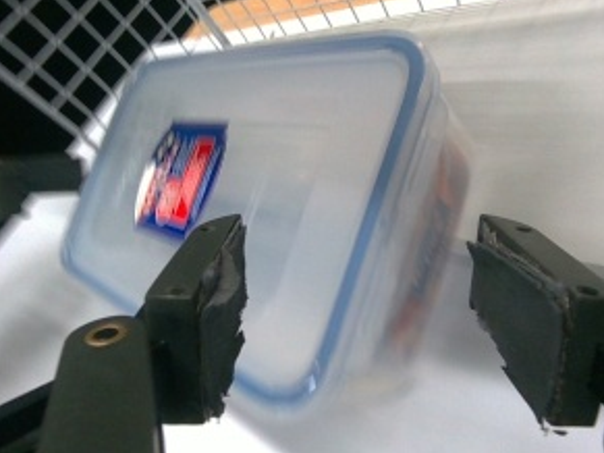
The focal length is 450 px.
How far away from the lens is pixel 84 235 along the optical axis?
0.772ft

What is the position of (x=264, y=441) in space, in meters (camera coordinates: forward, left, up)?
(0.197, 0.016, -0.093)

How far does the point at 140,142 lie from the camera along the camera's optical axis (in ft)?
0.733

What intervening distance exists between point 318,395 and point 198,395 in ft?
0.203

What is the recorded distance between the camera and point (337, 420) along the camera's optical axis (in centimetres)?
18.6

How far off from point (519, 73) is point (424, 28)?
3.26 inches

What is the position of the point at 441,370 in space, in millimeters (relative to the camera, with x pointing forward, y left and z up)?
(175, -55, -57)

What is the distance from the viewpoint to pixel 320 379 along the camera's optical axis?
127 mm

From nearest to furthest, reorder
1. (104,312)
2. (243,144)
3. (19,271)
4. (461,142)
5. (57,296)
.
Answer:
1. (243,144)
2. (461,142)
3. (104,312)
4. (57,296)
5. (19,271)

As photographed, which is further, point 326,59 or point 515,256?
point 326,59

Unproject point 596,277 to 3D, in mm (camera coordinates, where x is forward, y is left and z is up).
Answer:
(72, -48, -8)

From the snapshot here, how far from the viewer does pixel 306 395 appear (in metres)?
0.127

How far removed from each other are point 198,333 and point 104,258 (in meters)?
0.166

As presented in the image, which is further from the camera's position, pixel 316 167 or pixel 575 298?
pixel 316 167

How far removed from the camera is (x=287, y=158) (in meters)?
0.159

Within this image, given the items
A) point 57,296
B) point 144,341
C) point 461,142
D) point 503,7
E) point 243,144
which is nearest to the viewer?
point 144,341

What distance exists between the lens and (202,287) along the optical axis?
2.88 inches

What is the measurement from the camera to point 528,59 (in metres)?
0.221

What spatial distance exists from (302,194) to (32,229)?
0.369 m

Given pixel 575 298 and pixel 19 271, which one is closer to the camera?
pixel 575 298

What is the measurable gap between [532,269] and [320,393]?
2.83 inches

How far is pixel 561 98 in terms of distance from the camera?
19.8cm

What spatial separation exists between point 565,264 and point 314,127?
0.323 feet
